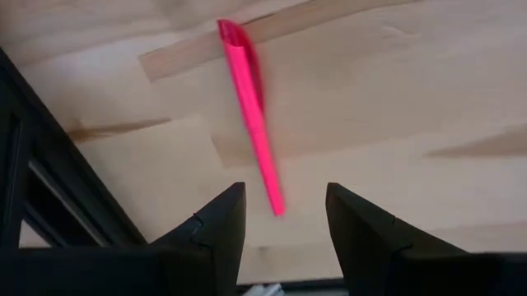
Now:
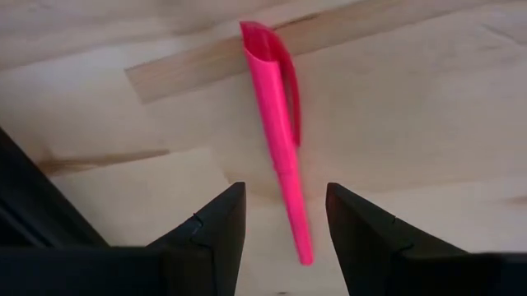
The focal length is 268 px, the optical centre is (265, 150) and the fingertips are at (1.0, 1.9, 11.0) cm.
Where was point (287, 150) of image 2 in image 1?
[256, 117]
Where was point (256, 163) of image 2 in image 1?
[234, 128]
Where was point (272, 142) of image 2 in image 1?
[245, 112]
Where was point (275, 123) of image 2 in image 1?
[246, 97]
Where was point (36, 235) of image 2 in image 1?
[72, 199]
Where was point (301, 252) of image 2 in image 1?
[274, 204]
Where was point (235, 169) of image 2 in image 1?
[219, 133]
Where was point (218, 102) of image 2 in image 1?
[205, 80]
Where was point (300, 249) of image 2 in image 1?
[273, 202]
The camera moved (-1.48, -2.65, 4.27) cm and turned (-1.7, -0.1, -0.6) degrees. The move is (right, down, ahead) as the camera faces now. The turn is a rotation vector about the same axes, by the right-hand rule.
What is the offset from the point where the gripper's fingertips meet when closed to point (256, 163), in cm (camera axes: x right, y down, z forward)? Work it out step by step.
Match in image 1: (234, 128)
Lens distortion: small
With the camera's turn undone = (234, 128) rotated by (1.7, 0.1, 0.6) degrees = (235, 120)
Disparity in y = 120 - 163 = -43 px
Pixels from centre = 120 - 150 = -30 px
Depth = (focal length * move down - pixels from centre * move ahead) / disparity = (268 * (-2.65) - (-30) * 4.27) / (-43) = (-710.2 - (-128.1)) / (-43) = -582.1 / (-43) = 13.5 cm
Right of the camera = (x - centre x) * depth / focal length = (256 - 265) * 13.5 / 268 = -0.5 cm
Down from the camera = (y - centre y) * depth / focal length = (163 - 150) * 13.5 / 268 = 0.7 cm
Offset = (right, down, depth) - fingertips = (-0.5, 0.7, 13.5) - (1.0, 1.9, 11.0) = (-1.5, -1.2, 2.5) cm
Between the fingers? no
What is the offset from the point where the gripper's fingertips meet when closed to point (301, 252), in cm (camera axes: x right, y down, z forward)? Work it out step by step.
Match in image 1: (274, 204)
Lens distortion: small
With the camera's turn undone = (274, 204) rotated by (1.7, 0.1, 0.6) degrees = (274, 196)
Disparity in y = 196 - 252 = -56 px
Pixels from centre = 196 - 150 = 46 px
Depth = (focal length * move down - pixels from centre * move ahead) / disparity = (268 * (-2.65) - 46 * 4.27) / (-56) = (-710.2 - 196.42) / (-56) = -906.62 / (-56) = 16.2 cm
Right of the camera = (x - centre x) * depth / focal length = (301 - 265) * 16.2 / 268 = 2.2 cm
Down from the camera = (y - centre y) * depth / focal length = (252 - 150) * 16.2 / 268 = 6.2 cm
Offset = (right, down, depth) - fingertips = (2.2, 6.2, 16.2) - (1.0, 1.9, 11.0) = (1.2, 4.3, 5.2) cm
Between the fingers? no
